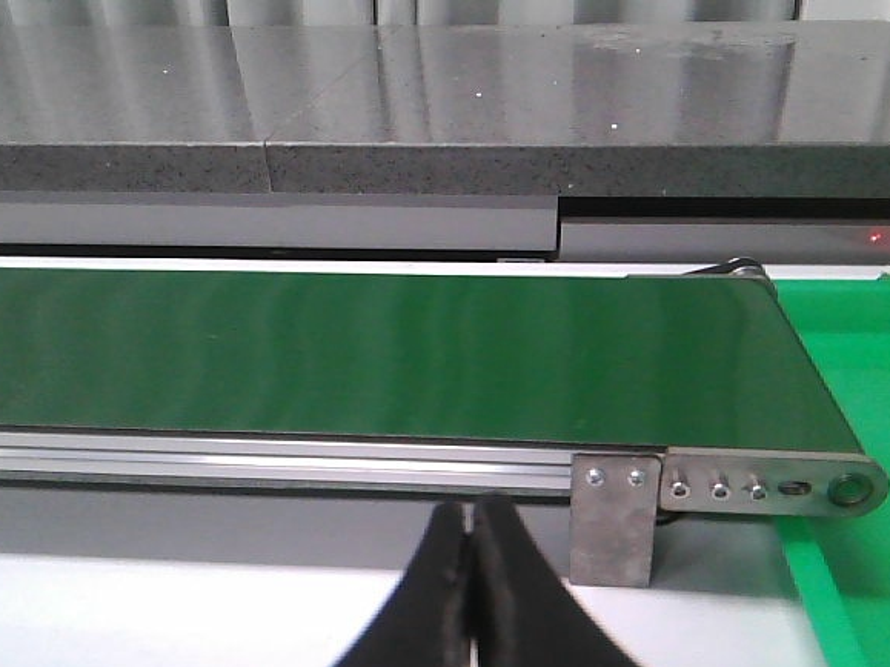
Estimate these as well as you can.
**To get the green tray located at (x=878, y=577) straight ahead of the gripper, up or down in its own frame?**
down

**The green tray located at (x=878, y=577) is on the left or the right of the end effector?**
right

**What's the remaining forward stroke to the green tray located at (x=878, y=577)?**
16.9 cm

